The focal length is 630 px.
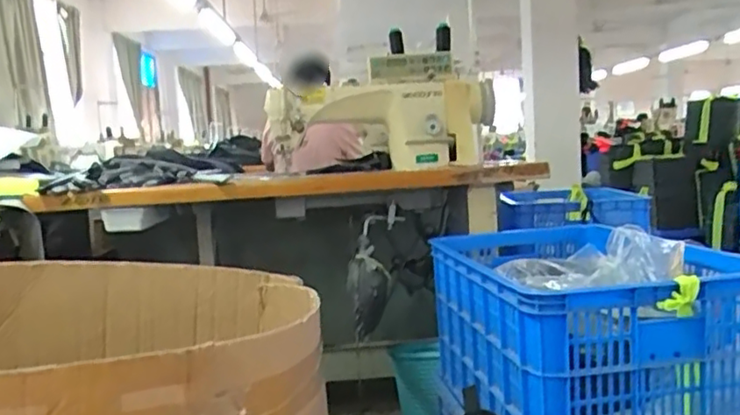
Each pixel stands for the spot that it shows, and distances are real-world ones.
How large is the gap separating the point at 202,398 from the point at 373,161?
1.080 metres

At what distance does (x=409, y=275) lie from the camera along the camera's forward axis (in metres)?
1.822

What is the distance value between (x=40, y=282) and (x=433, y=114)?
34.97 inches

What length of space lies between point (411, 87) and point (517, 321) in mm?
800

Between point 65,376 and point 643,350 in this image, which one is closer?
point 65,376

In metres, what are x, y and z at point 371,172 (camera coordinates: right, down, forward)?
(0.003, -0.087, 1.527)

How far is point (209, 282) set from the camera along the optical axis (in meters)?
1.058

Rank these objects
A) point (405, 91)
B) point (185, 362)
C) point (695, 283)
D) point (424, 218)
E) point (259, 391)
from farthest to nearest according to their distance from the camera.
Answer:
point (424, 218), point (405, 91), point (695, 283), point (259, 391), point (185, 362)

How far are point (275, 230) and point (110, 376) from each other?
1328mm

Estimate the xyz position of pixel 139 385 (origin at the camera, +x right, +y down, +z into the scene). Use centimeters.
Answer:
(-19.2, 14.9, 52.5)

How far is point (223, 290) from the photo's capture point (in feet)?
3.450

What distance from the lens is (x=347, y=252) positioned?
1.799 m

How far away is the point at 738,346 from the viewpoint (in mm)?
937

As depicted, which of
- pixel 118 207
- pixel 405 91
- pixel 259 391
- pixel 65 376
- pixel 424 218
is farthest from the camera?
pixel 424 218

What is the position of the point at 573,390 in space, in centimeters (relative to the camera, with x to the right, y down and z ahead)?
(28.4, 25.6, 87.4)

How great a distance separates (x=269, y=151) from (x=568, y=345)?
6.918 feet

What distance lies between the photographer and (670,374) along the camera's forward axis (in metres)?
0.895

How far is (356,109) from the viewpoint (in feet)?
5.070

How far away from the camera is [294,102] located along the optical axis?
4.897ft

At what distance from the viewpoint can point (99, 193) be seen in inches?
54.06

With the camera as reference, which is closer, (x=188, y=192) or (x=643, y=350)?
(x=643, y=350)

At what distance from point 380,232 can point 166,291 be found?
0.853 metres

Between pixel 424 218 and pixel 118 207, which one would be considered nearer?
pixel 118 207
